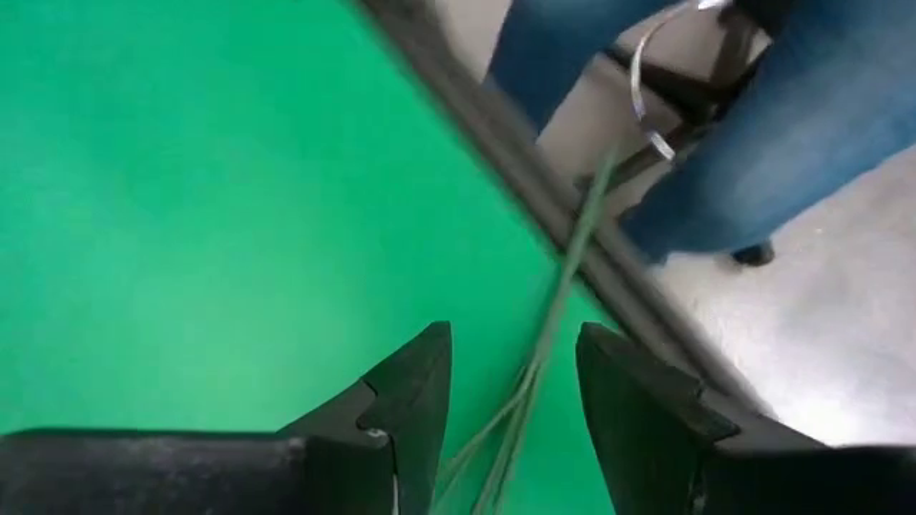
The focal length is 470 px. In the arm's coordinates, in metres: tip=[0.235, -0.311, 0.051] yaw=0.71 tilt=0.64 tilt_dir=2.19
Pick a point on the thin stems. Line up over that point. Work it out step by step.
Thin stems: at (541, 351)
Going straight down, the gripper lands at: (480, 363)
Offset right in the picture: about 0.022 m
Offset up in the picture: about 0.004 m
Picture right, in the arm's axes = (cos(yaw), sin(yaw)) = (cos(0.71), sin(0.71)) = (0.758, 0.652)
Picture up, in the arm's axes = (-sin(yaw), cos(yaw)) = (-0.652, 0.758)
Move = offset right * picture right + offset up * picture up = 0.022 * (0.758, 0.652) + 0.004 * (-0.652, 0.758) = (0.014, 0.017) m
Goal = tip + move = (0.235, -0.311) + (0.014, 0.017) = (0.249, -0.294) m
Distance to move = sqrt(0.014^2 + 0.017^2) = 0.022 m
Lined up to begin with (within 0.02 m)? 0.022 >= 0.02, so no
